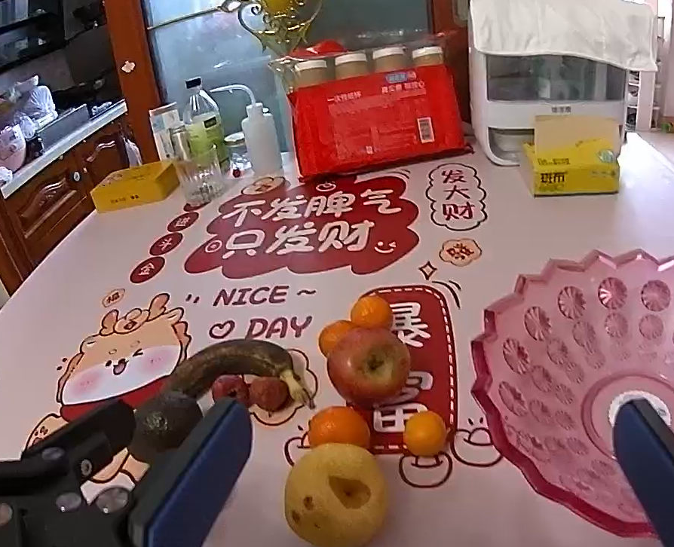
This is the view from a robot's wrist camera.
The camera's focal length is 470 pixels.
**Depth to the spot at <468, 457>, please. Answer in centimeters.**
31.3

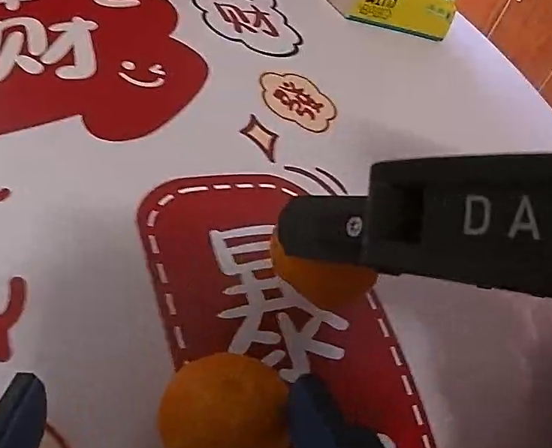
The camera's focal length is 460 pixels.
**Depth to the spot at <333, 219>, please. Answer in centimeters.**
12.5

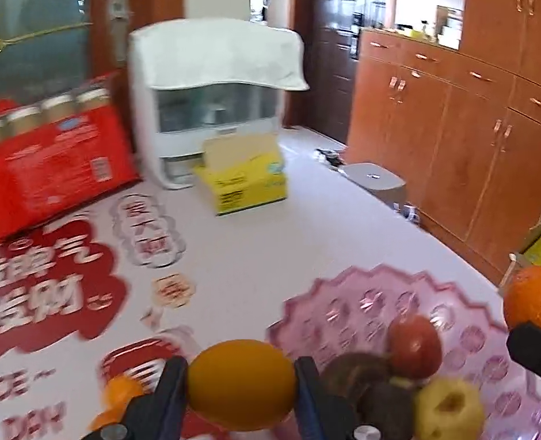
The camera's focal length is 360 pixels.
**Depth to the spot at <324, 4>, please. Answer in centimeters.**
276.9

